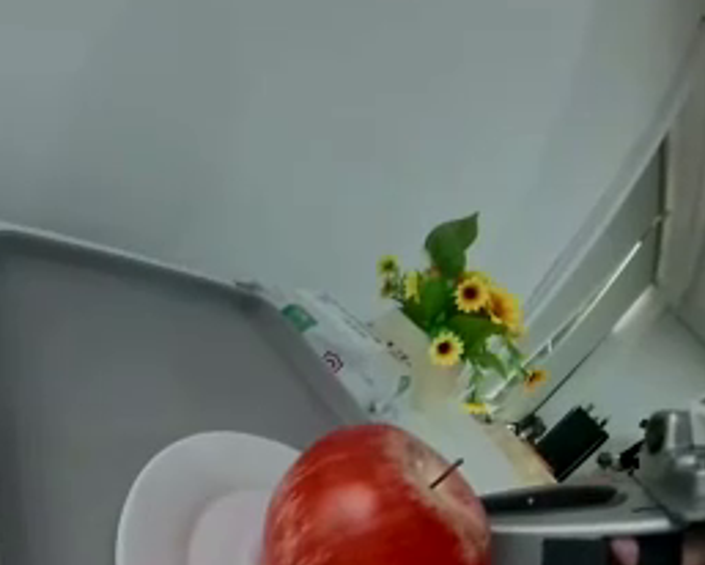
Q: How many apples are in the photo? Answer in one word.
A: One
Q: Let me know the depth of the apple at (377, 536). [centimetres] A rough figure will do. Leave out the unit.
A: 11
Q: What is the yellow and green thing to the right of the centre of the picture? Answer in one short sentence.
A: It is a bunch of yellow flowers with green leaves.
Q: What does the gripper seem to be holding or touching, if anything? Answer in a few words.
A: It can't be clearly seen.
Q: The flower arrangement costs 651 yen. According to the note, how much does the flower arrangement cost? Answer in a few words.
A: 651 yen
